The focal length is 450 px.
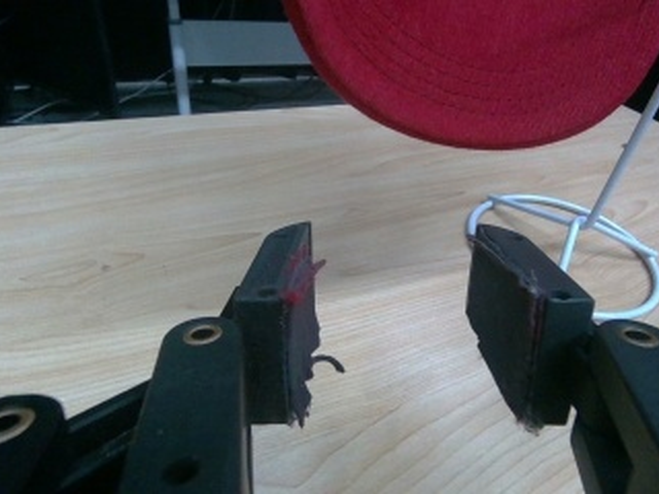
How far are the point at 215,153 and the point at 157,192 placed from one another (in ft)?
0.23

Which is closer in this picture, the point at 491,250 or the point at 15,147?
the point at 491,250

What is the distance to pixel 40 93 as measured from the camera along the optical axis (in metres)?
1.75

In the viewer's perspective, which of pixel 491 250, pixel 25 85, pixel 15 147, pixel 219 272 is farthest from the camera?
pixel 25 85

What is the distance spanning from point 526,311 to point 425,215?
264 mm

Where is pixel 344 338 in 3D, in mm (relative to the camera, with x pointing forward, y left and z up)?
(236, -9, -48)

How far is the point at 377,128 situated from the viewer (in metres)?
0.45

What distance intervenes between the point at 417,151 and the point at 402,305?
0.21m

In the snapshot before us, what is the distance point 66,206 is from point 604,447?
0.33m

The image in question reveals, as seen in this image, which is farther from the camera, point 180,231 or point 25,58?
point 25,58

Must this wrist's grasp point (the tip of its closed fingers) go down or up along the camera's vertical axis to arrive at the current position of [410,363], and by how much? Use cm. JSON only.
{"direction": "down", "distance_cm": 5.2}

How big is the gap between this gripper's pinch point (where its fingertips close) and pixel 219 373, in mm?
59

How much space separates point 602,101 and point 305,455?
0.18 metres

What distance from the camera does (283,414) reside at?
3.15 inches

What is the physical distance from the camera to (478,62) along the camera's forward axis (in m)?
0.15

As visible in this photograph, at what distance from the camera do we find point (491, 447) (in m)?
0.19

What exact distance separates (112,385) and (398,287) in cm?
15.9

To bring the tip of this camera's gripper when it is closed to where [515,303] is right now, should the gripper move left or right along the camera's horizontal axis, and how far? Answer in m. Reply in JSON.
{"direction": "right", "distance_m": 0.019}

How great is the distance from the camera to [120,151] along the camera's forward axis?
36.4cm

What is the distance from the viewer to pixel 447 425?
20.1cm

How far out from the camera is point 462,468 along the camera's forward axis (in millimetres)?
186

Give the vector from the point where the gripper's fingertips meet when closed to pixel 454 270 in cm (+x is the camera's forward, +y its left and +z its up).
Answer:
(17.5, -6.6, -0.8)

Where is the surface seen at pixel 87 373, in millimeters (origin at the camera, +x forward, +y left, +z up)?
(207, 109, -57)

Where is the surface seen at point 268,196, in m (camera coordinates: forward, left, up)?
(0.334, 0.044, 0.037)

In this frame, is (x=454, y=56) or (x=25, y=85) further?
(x=25, y=85)

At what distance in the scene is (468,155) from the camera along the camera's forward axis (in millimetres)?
424

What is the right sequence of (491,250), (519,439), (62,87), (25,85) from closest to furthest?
(491,250), (519,439), (62,87), (25,85)
